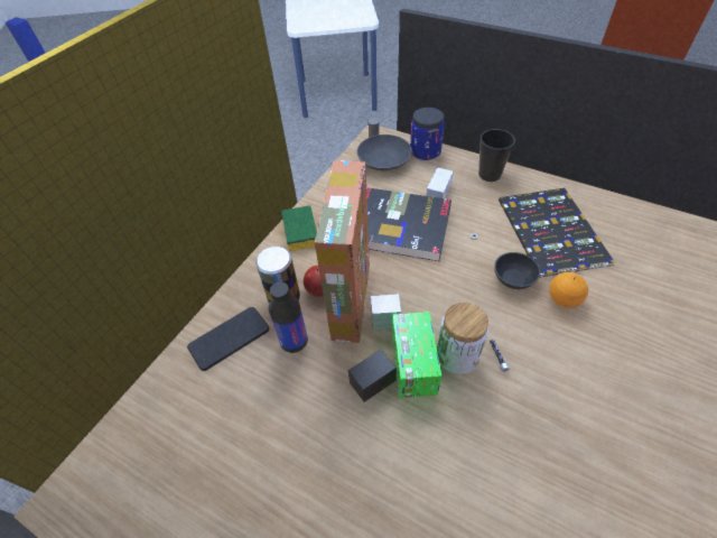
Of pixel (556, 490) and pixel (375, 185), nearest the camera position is pixel (556, 490).
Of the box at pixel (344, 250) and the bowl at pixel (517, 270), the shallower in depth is the box.
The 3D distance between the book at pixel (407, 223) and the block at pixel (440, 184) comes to 13.9 cm.
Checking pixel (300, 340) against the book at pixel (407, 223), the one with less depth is pixel (300, 340).
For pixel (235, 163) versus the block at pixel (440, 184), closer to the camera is the block at pixel (440, 184).
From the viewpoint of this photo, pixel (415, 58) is 133.7 cm away.
